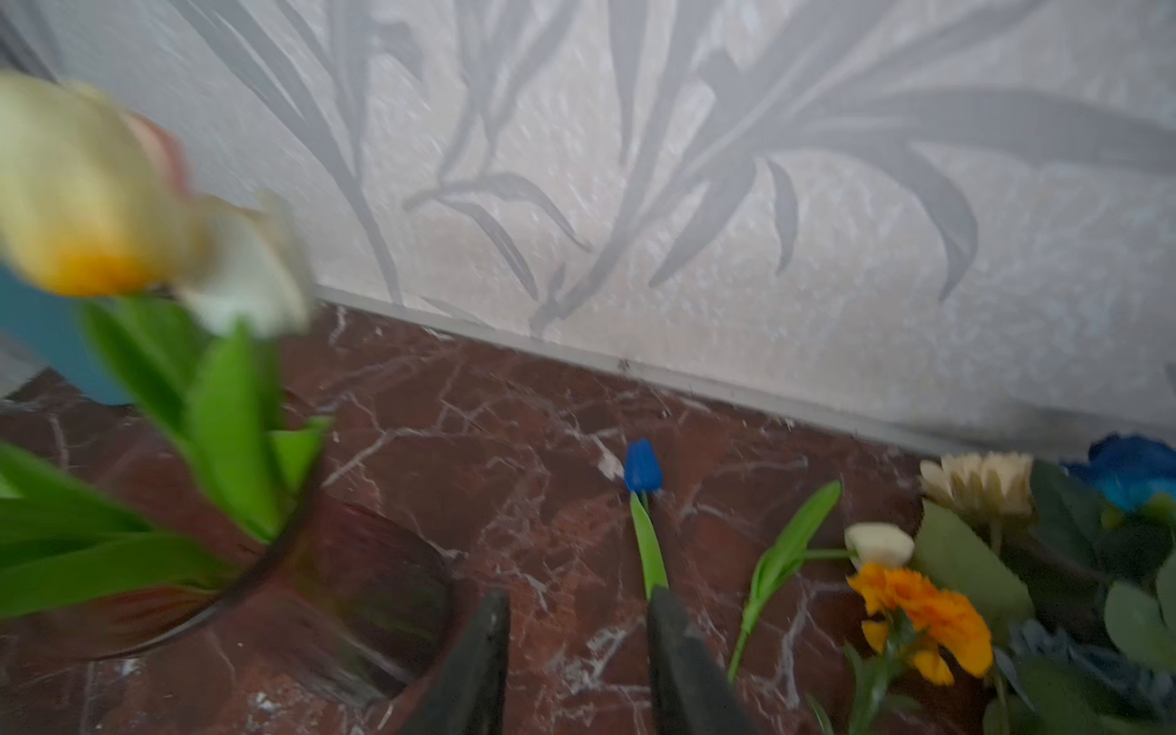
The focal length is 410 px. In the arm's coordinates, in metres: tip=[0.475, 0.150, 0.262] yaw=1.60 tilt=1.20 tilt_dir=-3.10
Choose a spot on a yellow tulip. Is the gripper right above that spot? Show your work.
Yellow tulip: pixel (100, 231)
Going straight down, the gripper lands at: (582, 713)
Offset right in the image: about -0.102 m
Offset up in the image: about 0.058 m
Image right, in the arm's axes = (cos(yaw), sin(yaw)) = (cos(1.60), sin(1.60)) = (-0.029, 1.000)
Image up, in the arm's axes = (-sin(yaw), cos(yaw)) = (-1.000, -0.029)
Move = offset right * image right + offset up * image up = -0.102 * (-0.029, 1.000) + 0.058 * (-1.000, -0.029) = (-0.055, -0.104) m
New position = tip + move = (0.475, 0.150) + (-0.055, -0.104) = (0.420, 0.046) m
Length of the move = sqrt((-0.055)^2 + (-0.104)^2) = 0.118 m
Lined up (within 0.02 m)? 0.118 >= 0.02, so no
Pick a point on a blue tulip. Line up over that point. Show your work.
Blue tulip: pixel (643, 470)
Going straight down, the gripper lands at: (582, 713)
Offset right in the image: about 0.056 m
Offset up in the image: about 0.152 m
Image right, in the arm's axes = (cos(yaw), sin(yaw)) = (cos(1.60), sin(1.60)) = (-0.029, 1.000)
Image up, in the arm's axes = (-sin(yaw), cos(yaw)) = (-1.000, -0.029)
Move = offset right * image right + offset up * image up = 0.056 * (-0.029, 1.000) + 0.152 * (-1.000, -0.029) = (-0.154, 0.052) m
New position = tip + move = (0.475, 0.150) + (-0.154, 0.052) = (0.321, 0.202) m
Length of the move = sqrt((-0.154)^2 + 0.052^2) = 0.163 m
Lined up before the move (within 0.02 m)? 0.163 >= 0.02, so no
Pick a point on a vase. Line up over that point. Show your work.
Vase: pixel (337, 603)
Going straight down, the gripper lands at: (582, 713)
Offset right in the image: about -0.119 m
Offset up in the image: about 0.031 m
Image right, in the arm's axes = (cos(yaw), sin(yaw)) = (cos(1.60), sin(1.60)) = (-0.029, 1.000)
Image up, in the arm's axes = (-sin(yaw), cos(yaw)) = (-1.000, -0.029)
Move = offset right * image right + offset up * image up = -0.119 * (-0.029, 1.000) + 0.031 * (-1.000, -0.029) = (-0.028, -0.120) m
New position = tip + move = (0.475, 0.150) + (-0.028, -0.120) = (0.447, 0.030) m
Length of the move = sqrt((-0.028)^2 + (-0.120)^2) = 0.123 m
Lined up before the move (within 0.02 m)? 0.123 >= 0.02, so no
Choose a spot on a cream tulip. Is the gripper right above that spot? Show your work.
Cream tulip: pixel (876, 542)
Going straight down, the gripper lands at: (582, 713)
Offset right in the image: about 0.228 m
Offset up in the image: about 0.091 m
Image right, in the arm's axes = (cos(yaw), sin(yaw)) = (cos(1.60), sin(1.60)) = (-0.029, 1.000)
Image up, in the arm's axes = (-sin(yaw), cos(yaw)) = (-1.000, -0.029)
Move = offset right * image right + offset up * image up = 0.228 * (-0.029, 1.000) + 0.091 * (-1.000, -0.029) = (-0.098, 0.225) m
New position = tip + move = (0.475, 0.150) + (-0.098, 0.225) = (0.377, 0.375) m
Length of the move = sqrt((-0.098)^2 + 0.225^2) = 0.245 m
Lined up (within 0.02 m)? 0.245 >= 0.02, so no
